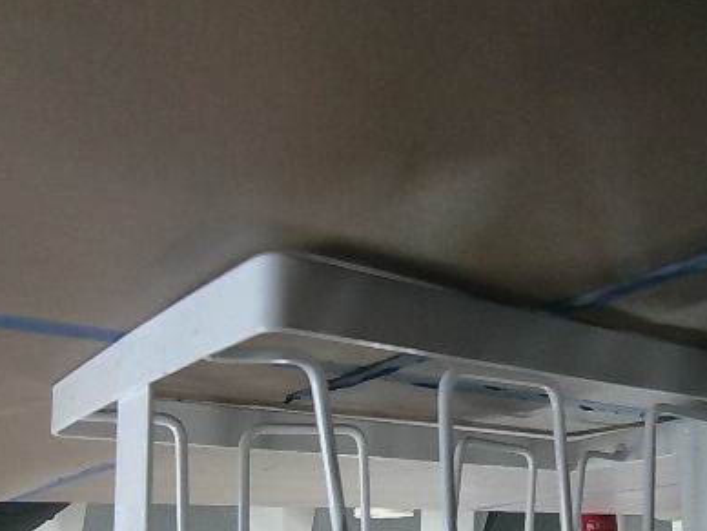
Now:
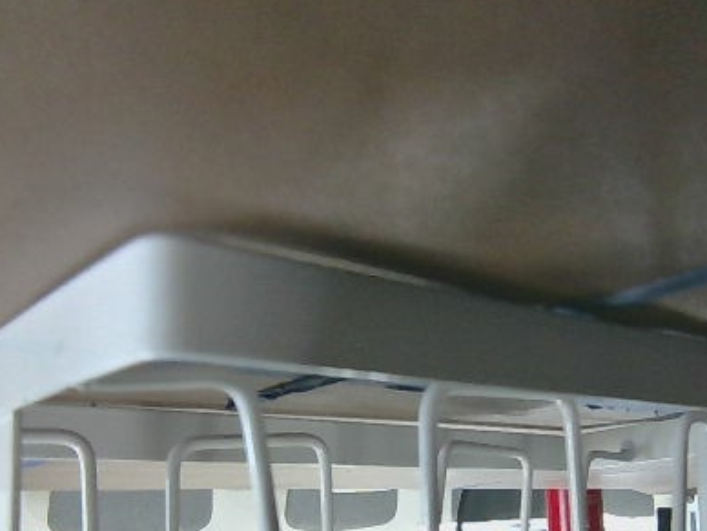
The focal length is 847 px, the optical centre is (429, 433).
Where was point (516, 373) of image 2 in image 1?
[510, 354]
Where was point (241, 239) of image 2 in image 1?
[323, 256]
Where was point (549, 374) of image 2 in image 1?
[534, 357]
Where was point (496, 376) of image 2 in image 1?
[495, 356]
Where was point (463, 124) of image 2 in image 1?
[465, 183]
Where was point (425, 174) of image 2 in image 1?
[443, 212]
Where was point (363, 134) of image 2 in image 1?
[407, 188]
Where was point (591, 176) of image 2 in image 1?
[547, 212]
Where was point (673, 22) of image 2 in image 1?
[575, 129]
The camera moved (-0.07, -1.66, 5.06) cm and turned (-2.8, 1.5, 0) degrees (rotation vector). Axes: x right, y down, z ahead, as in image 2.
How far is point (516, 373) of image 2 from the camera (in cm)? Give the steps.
In image 1: (510, 354)
Lens distortion: small
With the camera's turn undone = (510, 354) rotated by (2.8, -1.5, 0) degrees = (488, 312)
Disparity in y = 312 - 373 = -61 px
Pixels from centre = 312 - 433 = -121 px
Depth = (focal length × move down - pixels from centre × move ahead) / disparity = (847 × (-1.66) - (-121) × 5.06) / (-61) = (-1406.02 - (-612.26)) / (-61) = -793.76 / (-61) = 13.0 cm
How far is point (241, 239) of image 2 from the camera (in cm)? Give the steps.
In image 1: (323, 256)
Lens distortion: small
With the camera's turn undone = (323, 256) rotated by (2.8, -1.5, 0) degrees = (299, 212)
Disparity in x = 299 - 241 = 58 px
Pixels from centre = 299 - 429 = -130 px
Depth = (focal length × move right - pixels from centre × move ahead) / disparity = (847 × (-0.07) - (-130) × 5.06) / 58 = (-59.29 - (-657.8)) / 58 = 598.51 / 58 = 10.3 cm
